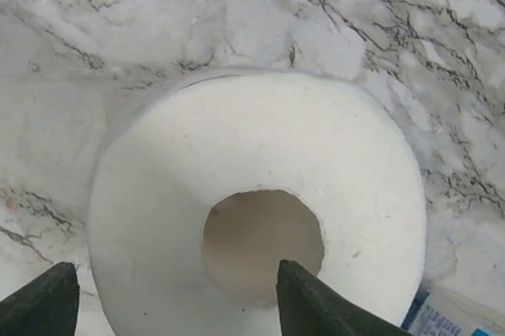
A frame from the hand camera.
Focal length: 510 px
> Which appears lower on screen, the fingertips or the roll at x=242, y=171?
The fingertips.
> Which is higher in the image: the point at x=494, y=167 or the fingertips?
The point at x=494, y=167.
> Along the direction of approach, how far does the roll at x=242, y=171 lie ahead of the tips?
Roughly 2.1 cm.
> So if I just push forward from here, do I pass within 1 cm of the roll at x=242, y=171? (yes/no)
no
